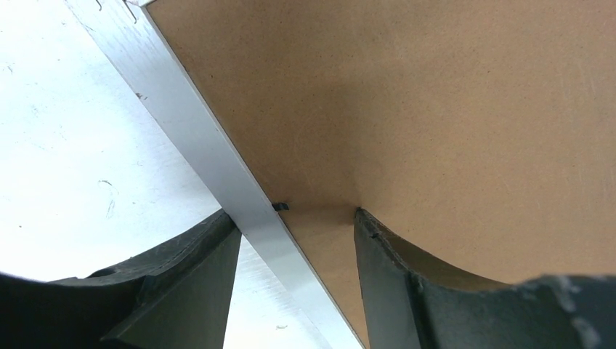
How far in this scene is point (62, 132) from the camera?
129 millimetres

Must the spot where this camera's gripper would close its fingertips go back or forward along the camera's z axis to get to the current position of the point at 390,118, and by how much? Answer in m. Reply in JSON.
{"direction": "back", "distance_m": 0.020}

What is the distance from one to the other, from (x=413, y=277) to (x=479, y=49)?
0.096 m

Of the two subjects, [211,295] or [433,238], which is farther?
[433,238]

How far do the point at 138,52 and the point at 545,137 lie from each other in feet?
0.565

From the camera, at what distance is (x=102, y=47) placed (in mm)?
103

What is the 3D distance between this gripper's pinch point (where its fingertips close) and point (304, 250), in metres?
0.025

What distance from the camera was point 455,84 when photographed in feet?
0.410

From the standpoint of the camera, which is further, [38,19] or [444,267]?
[38,19]

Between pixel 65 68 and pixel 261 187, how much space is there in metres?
0.087

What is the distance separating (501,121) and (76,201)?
0.198m

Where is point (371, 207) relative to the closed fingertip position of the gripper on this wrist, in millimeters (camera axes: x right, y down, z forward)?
(37, -3, 4)

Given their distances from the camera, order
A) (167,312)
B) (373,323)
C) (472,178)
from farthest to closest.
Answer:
(472,178) → (373,323) → (167,312)

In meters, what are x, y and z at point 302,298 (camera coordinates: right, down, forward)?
(-0.002, 0.070, 0.182)

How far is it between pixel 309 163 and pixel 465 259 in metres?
0.115

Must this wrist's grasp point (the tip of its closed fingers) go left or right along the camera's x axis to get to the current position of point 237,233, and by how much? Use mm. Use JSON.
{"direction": "left", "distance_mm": 25}

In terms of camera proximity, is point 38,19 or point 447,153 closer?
point 38,19

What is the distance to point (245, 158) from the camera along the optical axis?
0.131 m

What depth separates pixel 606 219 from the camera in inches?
6.96

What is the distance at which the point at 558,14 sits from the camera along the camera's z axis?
0.378 ft

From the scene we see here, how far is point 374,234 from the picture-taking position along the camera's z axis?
0.348 ft

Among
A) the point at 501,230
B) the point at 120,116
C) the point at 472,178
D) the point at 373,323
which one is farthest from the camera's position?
the point at 501,230

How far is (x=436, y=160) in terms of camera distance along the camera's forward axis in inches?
5.62

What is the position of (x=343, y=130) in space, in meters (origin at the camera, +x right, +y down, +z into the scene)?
(0.016, -0.020, 0.130)

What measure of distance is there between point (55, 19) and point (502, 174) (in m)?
0.194

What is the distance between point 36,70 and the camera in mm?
115

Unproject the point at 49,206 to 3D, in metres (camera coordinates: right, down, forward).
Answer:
(-0.122, 0.013, 0.147)
